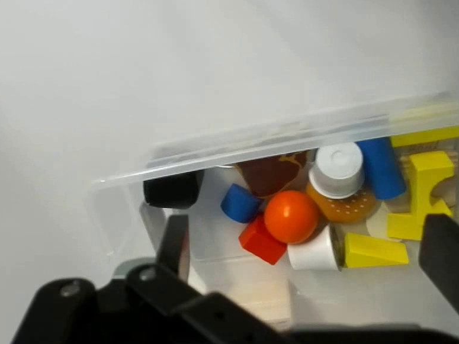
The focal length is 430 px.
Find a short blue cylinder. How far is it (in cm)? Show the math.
Position in the image: (382, 174)
Endpoints: (364, 173), (396, 162)
Span in the image = √((396 - 364)² + (173 - 162)²) = 34 px
Actual span ≈ 2.9 cm
Distance = focal length × actual span / span in the image = 430 × 2.9 / 34 = 36.7 cm
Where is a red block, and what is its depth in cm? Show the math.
Position in the image: (259, 242)
Endpoints: (247, 226), (279, 258)
Span in the image = √((279 - 247)² + (258 - 226)²) = 45 px
Actual span ≈ 4.6 cm
Distance = focal length × actual span / span in the image = 430 × 4.6 / 45 = 44.0 cm
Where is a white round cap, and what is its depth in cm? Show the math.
Position in the image: (335, 174)
Endpoints: (309, 173), (362, 169)
Span in the image = √((362 - 309)² + (173 - 169)²) = 53 px
Actual span ≈ 4.4 cm
Distance = focal length × actual span / span in the image = 430 × 4.4 / 53 = 35.7 cm
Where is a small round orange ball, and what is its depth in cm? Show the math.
Position in the image: (291, 214)
Endpoints: (264, 217), (318, 217)
Span in the image = 318 - 264 = 54 px
Actual span ≈ 5.2 cm
Distance = focal length × actual span / span in the image = 430 × 5.2 / 54 = 41.4 cm
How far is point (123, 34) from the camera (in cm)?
38.6
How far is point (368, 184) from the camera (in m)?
0.408
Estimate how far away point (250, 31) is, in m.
0.376
